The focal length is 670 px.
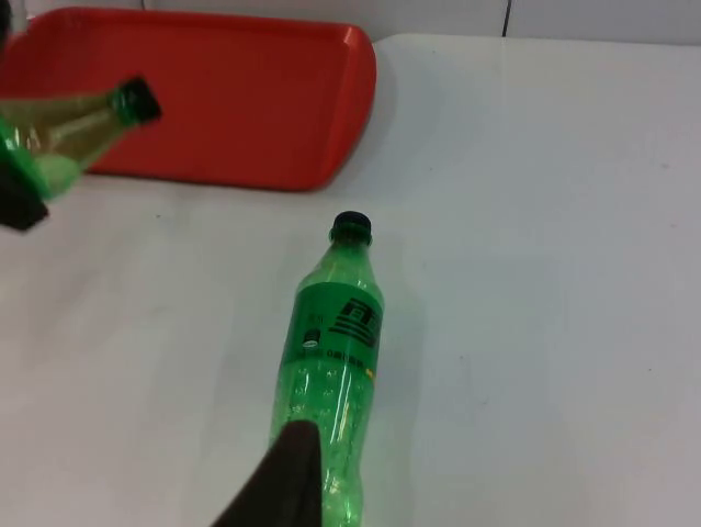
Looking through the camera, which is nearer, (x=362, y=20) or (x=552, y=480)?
(x=552, y=480)

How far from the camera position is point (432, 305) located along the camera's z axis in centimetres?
49.0

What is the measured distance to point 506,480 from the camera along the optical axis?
401 mm

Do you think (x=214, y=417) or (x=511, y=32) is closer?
(x=214, y=417)

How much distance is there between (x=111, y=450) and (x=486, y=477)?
23.2 centimetres

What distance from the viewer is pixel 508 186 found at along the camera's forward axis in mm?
575

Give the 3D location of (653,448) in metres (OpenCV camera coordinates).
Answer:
(0.186, 0.114, 0.413)

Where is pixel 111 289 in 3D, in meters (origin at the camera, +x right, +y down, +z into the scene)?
(-0.179, 0.019, 0.503)

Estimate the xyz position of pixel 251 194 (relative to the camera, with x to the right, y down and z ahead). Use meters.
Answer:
(-0.084, -0.058, 0.571)

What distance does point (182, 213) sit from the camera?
1.826 ft

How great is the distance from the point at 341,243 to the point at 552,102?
0.978 feet

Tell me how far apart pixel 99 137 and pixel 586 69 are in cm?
49.7

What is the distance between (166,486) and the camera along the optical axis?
0.40 metres

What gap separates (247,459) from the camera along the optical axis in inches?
16.20

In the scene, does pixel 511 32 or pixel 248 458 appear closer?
pixel 248 458

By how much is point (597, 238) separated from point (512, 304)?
0.330 feet

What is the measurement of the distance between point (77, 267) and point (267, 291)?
15.0 centimetres

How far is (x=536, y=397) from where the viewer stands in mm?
438

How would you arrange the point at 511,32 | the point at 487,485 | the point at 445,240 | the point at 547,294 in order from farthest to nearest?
the point at 511,32, the point at 445,240, the point at 547,294, the point at 487,485

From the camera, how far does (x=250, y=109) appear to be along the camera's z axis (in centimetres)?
64.7

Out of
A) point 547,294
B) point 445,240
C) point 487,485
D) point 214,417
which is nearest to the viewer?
point 487,485

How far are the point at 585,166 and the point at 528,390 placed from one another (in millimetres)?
241

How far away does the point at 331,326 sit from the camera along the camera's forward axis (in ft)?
1.33
